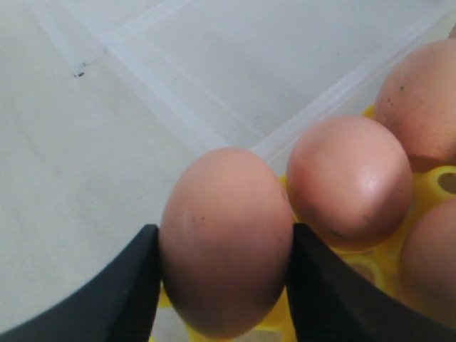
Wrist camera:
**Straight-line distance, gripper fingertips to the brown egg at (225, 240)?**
Estimated at 0.033 meters.

